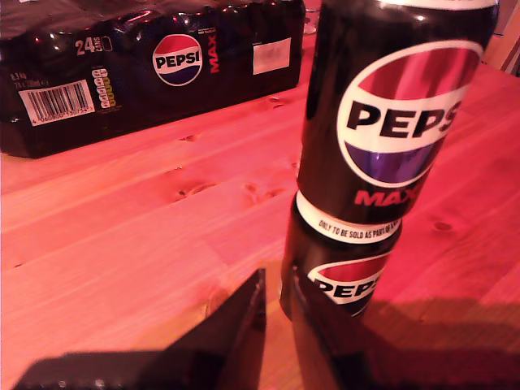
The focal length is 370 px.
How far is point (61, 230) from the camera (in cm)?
31.8
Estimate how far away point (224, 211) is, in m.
0.347
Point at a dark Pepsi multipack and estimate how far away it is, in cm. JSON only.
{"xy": [94, 71], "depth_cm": 37.0}
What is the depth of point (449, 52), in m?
0.119
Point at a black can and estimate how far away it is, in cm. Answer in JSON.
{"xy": [396, 61], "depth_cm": 12.2}
